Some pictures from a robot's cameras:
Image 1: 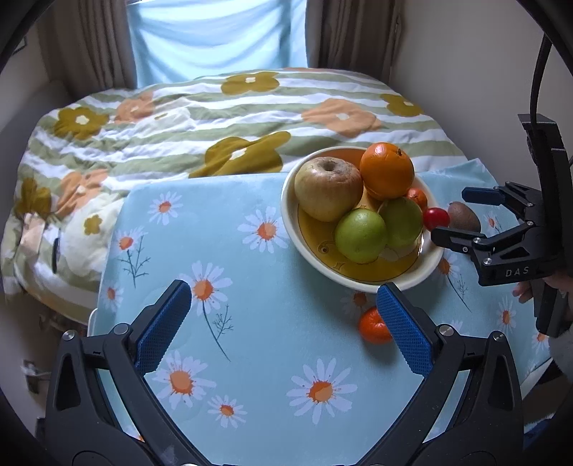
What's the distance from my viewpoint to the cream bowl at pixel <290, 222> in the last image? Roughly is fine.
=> 22 centimeters
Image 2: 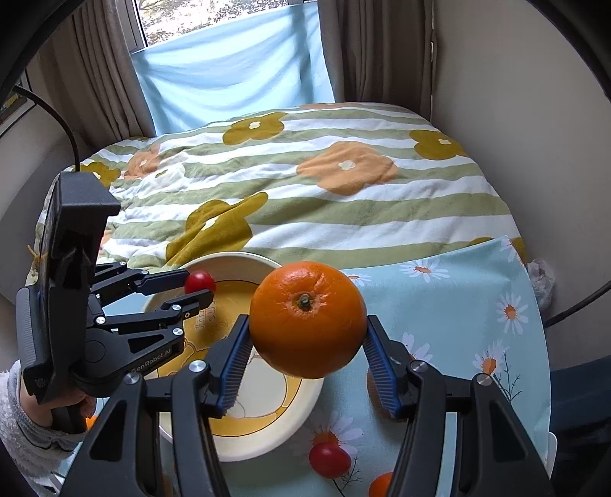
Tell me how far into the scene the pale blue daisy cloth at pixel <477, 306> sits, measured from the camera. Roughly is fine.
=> 20 centimeters
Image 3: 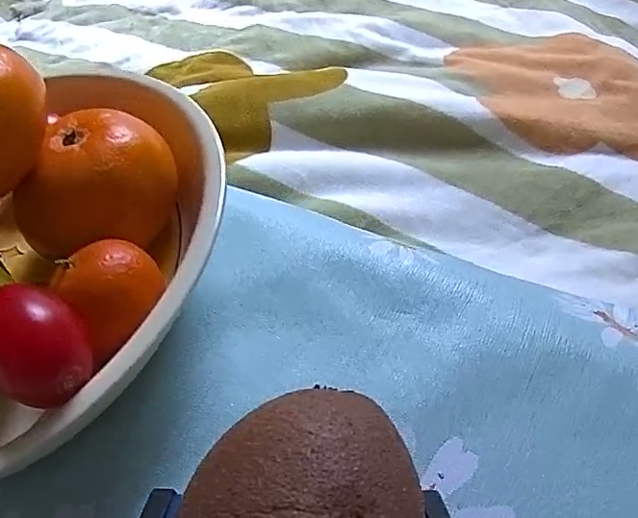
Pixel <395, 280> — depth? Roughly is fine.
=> 20 centimeters
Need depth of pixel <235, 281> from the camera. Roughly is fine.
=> 20 centimeters
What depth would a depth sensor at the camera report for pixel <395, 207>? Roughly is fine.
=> 48 centimeters
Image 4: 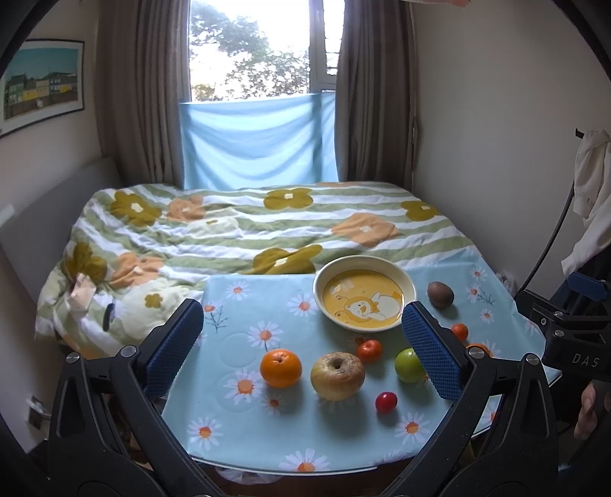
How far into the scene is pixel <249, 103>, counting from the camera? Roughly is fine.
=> 140 centimeters
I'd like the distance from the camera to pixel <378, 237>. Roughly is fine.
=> 93 centimeters
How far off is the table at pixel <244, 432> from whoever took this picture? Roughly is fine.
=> 23 centimeters
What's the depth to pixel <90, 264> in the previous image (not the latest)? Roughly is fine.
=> 16 centimeters
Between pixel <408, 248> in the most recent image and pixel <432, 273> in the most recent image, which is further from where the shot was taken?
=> Pixel <408, 248> in the most recent image
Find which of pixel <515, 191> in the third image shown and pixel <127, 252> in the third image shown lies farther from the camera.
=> Pixel <515, 191> in the third image shown
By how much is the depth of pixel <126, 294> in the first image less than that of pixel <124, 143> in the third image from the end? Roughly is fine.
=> 75 centimeters
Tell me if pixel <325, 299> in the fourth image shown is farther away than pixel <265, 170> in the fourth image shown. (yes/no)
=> No
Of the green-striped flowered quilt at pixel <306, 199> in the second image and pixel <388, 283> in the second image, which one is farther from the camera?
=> The green-striped flowered quilt at pixel <306, 199> in the second image
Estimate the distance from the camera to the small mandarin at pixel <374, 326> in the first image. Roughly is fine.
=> 17 centimeters
